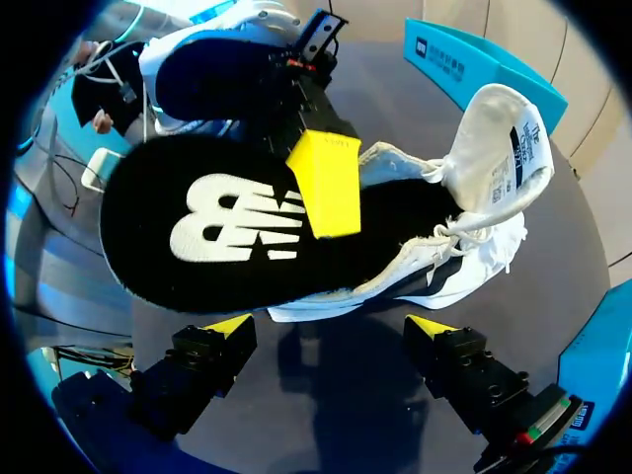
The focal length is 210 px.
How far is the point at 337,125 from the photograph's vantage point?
0.079 meters

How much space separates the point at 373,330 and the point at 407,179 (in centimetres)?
13.5

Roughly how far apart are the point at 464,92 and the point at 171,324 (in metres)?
0.608

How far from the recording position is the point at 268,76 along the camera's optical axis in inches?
3.35

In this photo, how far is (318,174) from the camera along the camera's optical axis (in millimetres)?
77

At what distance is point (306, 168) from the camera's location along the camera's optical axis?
0.258 feet

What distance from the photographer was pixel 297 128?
0.078 metres

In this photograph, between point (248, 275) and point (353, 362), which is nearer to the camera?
point (248, 275)

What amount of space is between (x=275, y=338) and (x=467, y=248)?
7.42 inches

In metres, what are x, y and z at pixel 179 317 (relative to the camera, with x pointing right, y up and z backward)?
(-0.194, -0.096, -0.203)

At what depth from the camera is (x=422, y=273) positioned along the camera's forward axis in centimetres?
12.4

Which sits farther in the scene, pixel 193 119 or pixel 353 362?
pixel 353 362

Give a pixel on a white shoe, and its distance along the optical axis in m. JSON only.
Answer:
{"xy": [494, 148], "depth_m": 0.079}

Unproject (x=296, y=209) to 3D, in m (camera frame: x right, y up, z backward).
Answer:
(-0.014, 0.014, -0.085)

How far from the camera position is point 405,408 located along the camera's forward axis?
14.5 cm

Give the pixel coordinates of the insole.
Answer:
(218, 232)

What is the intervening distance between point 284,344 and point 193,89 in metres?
0.221

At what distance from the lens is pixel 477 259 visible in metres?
0.136
